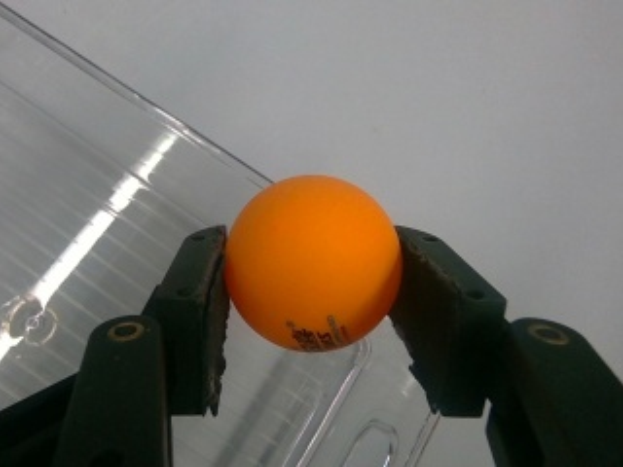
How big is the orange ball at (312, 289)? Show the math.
Actual size ≈ 3.2 cm
Opposite edges: (312, 176), (312, 351)
Apparent size = 351 - 176 = 175 px
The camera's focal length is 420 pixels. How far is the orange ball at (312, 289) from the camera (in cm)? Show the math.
Distance = focal length × actual size / apparent size = 420 × 3.2 / 175 = 7.7 cm
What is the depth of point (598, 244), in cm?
22.9
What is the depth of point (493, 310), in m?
0.067
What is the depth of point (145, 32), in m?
0.223
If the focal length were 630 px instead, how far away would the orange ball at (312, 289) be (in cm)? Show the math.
Distance = focal length × actual size / apparent size = 630 × 3.2 / 175 = 11.5 cm
